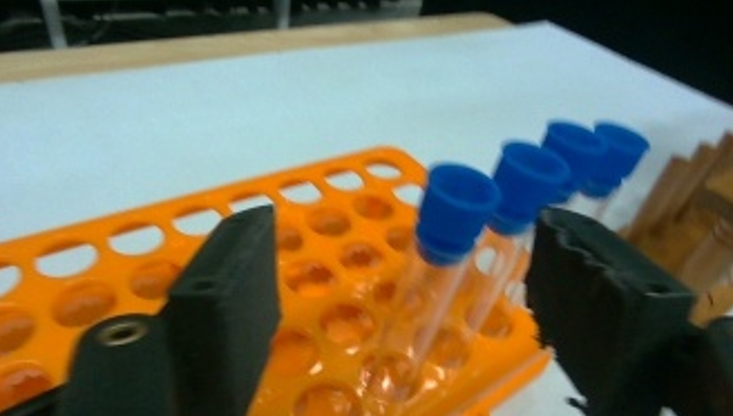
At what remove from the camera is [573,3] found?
113.4 cm

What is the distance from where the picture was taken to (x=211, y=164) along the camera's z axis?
0.962ft

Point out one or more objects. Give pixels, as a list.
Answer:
- clear blue-capped tube (441, 260)

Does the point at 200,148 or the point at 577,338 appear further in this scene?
the point at 200,148

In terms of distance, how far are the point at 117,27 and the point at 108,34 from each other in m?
0.08

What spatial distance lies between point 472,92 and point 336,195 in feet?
0.89

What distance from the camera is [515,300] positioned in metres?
0.17

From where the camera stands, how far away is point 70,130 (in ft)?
0.97

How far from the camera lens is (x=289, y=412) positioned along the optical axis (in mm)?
130

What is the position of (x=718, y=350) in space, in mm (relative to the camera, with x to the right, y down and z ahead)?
(45, 18, 62)

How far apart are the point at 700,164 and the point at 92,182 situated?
323 millimetres

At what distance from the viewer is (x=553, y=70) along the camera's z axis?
52.0 cm

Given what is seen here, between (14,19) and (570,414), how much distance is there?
7.316 feet

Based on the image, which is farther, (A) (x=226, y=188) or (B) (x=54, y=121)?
(B) (x=54, y=121)

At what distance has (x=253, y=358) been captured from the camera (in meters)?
0.08

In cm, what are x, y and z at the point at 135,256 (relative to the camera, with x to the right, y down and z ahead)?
(-7.9, 1.7, 16.4)

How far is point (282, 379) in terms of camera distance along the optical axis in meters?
0.14

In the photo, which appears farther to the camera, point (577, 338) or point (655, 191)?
point (655, 191)
